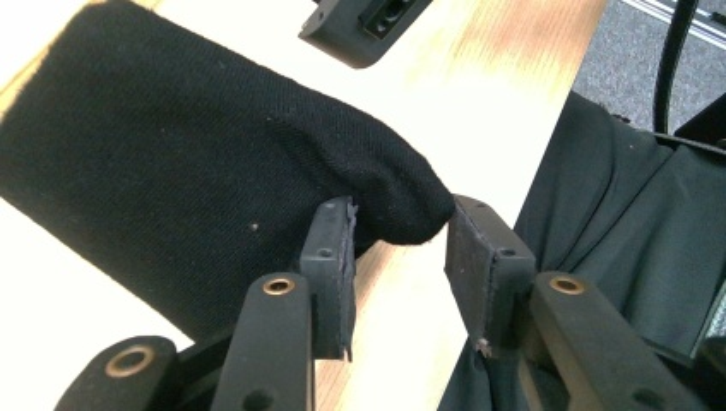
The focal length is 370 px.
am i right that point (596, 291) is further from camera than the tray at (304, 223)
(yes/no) not in view
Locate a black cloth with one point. (197, 172)
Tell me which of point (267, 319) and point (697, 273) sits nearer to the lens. point (267, 319)
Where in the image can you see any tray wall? no tray wall in view
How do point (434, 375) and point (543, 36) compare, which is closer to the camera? point (434, 375)
